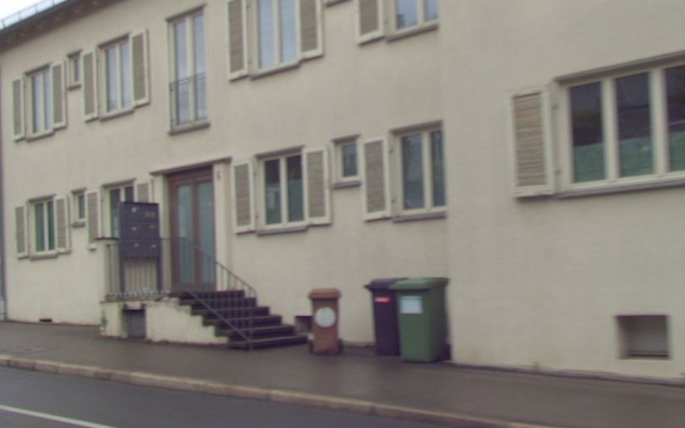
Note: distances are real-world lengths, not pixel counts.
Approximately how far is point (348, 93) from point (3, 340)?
331 inches

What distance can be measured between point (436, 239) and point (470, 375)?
2626 millimetres

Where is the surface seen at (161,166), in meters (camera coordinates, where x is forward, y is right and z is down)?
(16.35, -3.43, -0.86)

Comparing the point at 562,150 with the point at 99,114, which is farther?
the point at 99,114

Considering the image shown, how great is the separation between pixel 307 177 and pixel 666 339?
21.0ft

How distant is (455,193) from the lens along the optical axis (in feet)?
39.1

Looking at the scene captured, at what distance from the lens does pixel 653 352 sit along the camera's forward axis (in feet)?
30.2

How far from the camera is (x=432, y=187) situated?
12.3 metres

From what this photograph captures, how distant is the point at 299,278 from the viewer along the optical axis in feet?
45.6

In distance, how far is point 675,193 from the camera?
8.74m

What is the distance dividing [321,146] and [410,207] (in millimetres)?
1874

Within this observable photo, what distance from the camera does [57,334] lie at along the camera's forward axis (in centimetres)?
1738

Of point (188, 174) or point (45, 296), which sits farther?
point (45, 296)

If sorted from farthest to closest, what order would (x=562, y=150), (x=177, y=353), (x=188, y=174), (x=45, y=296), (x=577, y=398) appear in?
(x=45, y=296)
(x=188, y=174)
(x=177, y=353)
(x=562, y=150)
(x=577, y=398)

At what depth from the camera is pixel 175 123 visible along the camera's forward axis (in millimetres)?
16242

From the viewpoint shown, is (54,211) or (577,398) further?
(54,211)

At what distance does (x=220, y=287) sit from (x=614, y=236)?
25.3 feet

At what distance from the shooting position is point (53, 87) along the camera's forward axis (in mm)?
18849

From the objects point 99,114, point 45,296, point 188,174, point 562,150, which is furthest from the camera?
point 45,296

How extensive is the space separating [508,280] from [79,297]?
11.1 m

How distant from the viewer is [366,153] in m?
13.0

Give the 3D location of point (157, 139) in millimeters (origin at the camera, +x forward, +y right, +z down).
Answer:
(16492, -3542, -1383)

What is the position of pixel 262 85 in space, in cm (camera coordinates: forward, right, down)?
(1461, -136, -209)
